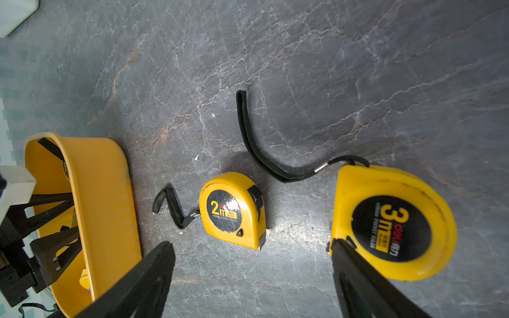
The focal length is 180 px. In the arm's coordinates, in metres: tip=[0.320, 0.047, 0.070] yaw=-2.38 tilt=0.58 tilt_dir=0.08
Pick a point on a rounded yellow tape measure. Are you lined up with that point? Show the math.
Rounded yellow tape measure: at (393, 217)
Where the gripper would land: (286, 209)
Error right in the picture ~ 0.067 m
Error up in the picture ~ 0.019 m (measured in the arm's xy plane; from this camera angle, the point appears below the landing spot)
Picture right, in the arm's axes = (cos(yaw), sin(yaw)) = (cos(-2.38), sin(-2.38)) = (-0.724, -0.690)
Picture up, in the arm's axes = (-sin(yaw), cos(yaw)) = (0.690, -0.724)
Move = error right * picture right + error up * picture up = 0.067 * (-0.724, -0.690) + 0.019 * (0.690, -0.724) = (-0.035, -0.060) m
New position = tip + move = (0.320, 0.047) + (-0.035, -0.060) = (0.285, -0.013) m
Length of the move = sqrt((-0.035)**2 + (-0.060)**2) = 0.069 m
Lined up (within 0.02 m)? 0.069 >= 0.02, so no
